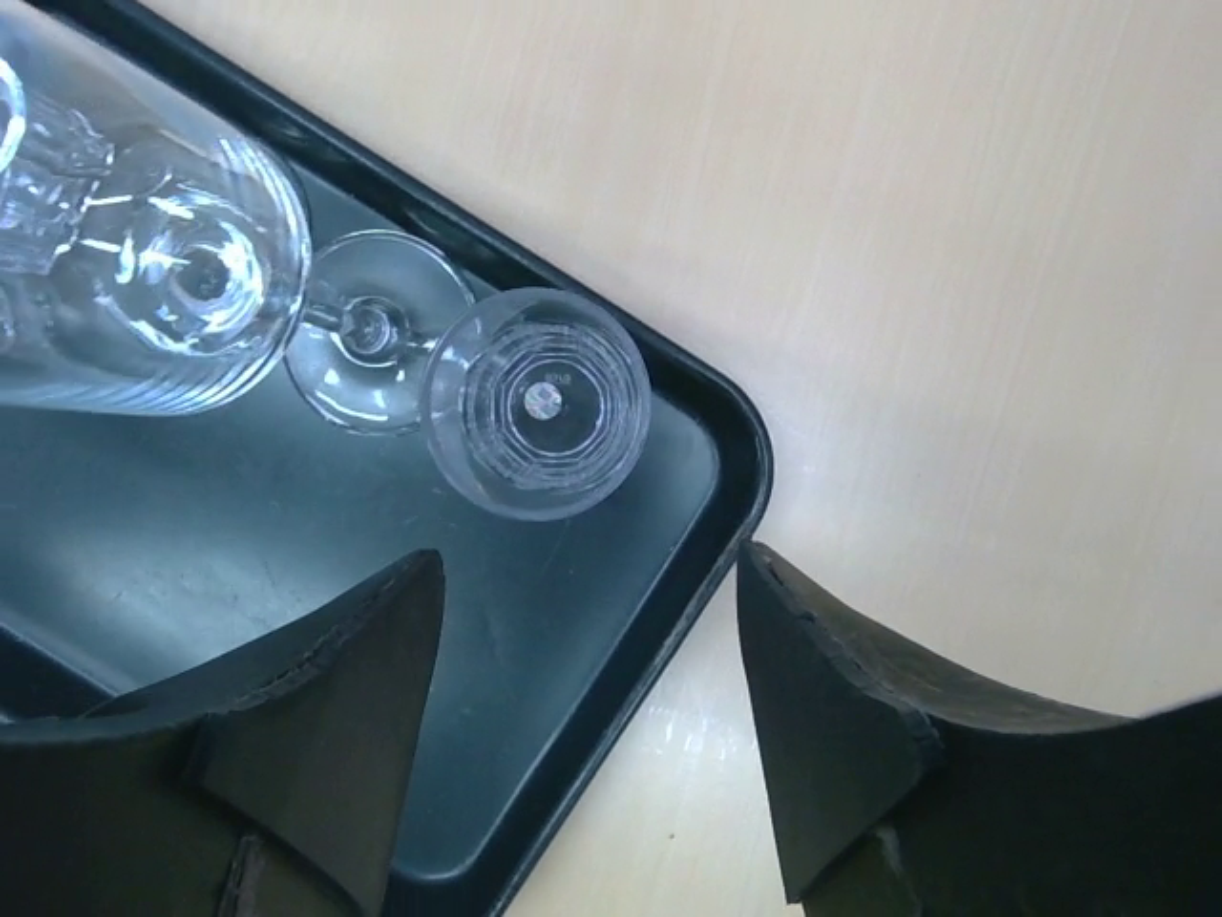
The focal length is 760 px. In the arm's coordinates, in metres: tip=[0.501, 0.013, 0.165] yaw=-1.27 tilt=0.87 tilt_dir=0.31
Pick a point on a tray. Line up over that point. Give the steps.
Tray: at (749, 459)
Where the gripper would land: (605, 513)
Offset right in the image ≈ 0.050 m
Offset up in the image ≈ 0.020 m
Image right, in the arm's axes = (cos(yaw), sin(yaw)) = (cos(-1.27), sin(-1.27)) = (0.296, -0.955)
Image up, in the arm's axes = (-sin(yaw), cos(yaw)) = (0.955, 0.296)
Move = offset right · image right + offset up · image up = 0.050 · (0.296, -0.955) + 0.020 · (0.955, 0.296) = (0.034, -0.042) m
Target = tip + move = (0.501, 0.013) + (0.034, -0.042) = (0.535, -0.029) m
Length of the move = √(0.034² + (-0.042)²) = 0.054 m
Lined up already (within 0.02 m)? 0.054 ≥ 0.02, so no
